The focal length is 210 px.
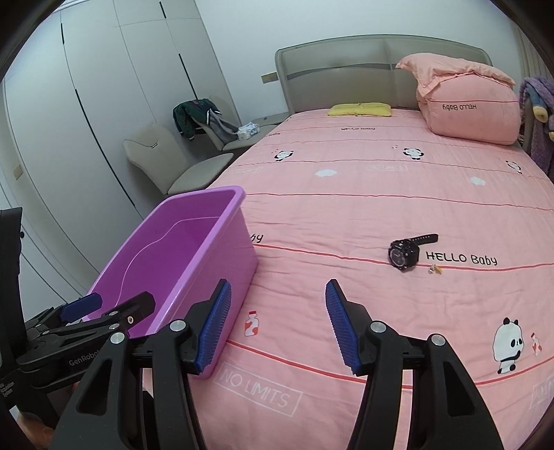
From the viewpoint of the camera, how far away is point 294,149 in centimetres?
97.9

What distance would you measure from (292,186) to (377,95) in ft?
4.181

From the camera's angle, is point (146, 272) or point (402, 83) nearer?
point (146, 272)

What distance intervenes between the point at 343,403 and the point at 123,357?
0.993 ft

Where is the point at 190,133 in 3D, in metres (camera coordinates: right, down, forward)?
(-0.698, -0.819, 1.440)

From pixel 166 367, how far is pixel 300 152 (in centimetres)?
98.9

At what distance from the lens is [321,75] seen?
4.306ft

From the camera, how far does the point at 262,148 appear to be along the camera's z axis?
1.126 metres

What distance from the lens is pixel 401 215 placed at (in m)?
0.480

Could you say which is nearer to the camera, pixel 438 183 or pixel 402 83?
pixel 438 183

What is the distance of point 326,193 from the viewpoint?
2.084 feet

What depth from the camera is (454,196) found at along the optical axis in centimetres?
46.7

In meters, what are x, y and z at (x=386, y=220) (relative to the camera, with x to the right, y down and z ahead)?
(0.269, -0.040, 0.483)

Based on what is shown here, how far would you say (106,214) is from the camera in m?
1.046

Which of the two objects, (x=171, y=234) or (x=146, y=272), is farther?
(x=171, y=234)

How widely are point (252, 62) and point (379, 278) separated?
7.290ft

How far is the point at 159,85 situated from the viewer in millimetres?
1181

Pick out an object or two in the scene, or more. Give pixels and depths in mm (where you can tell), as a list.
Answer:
- small gold earring (435, 269): 342 mm
- pink pillow (471, 104)
